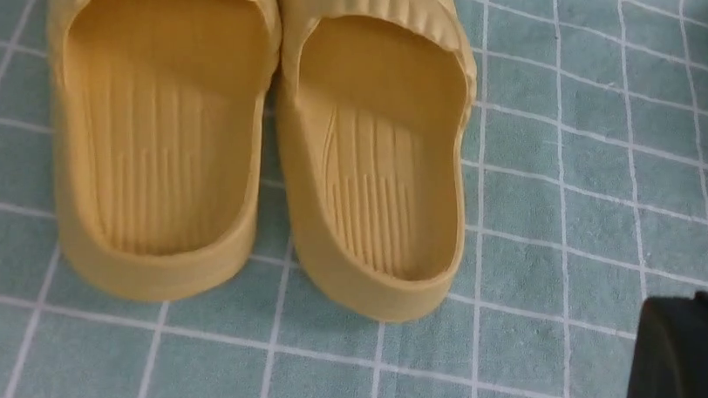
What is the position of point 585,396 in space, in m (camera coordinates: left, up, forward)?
(-0.109, -0.093, 0.372)

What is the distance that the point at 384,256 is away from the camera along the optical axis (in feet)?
1.18

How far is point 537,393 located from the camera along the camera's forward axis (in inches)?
14.39

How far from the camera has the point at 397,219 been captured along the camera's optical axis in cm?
36.9

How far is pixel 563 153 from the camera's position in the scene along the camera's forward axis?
1.420 feet

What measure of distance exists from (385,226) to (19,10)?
0.667 ft

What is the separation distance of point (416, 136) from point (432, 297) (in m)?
0.09

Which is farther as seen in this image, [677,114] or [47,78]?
[677,114]

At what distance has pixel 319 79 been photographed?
1.295 feet

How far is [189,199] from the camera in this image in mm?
345

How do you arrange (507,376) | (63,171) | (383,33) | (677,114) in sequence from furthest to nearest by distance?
(677,114) > (383,33) > (507,376) > (63,171)

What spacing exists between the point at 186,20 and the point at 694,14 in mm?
340

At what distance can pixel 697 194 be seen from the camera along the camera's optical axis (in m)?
0.45

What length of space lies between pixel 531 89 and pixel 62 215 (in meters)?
0.26

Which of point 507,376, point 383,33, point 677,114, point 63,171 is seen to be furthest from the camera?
point 677,114

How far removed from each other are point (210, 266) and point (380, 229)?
0.08 metres

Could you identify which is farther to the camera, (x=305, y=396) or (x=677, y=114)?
(x=677, y=114)

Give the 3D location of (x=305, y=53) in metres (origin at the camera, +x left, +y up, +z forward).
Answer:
(0.025, 0.074, 0.400)

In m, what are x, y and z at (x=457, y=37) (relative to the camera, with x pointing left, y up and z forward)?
(-0.050, 0.078, 0.374)

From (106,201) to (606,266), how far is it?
248 mm

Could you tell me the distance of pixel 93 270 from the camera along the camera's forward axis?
314 millimetres

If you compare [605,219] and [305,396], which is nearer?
[305,396]

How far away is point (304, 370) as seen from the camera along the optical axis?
1.120 ft
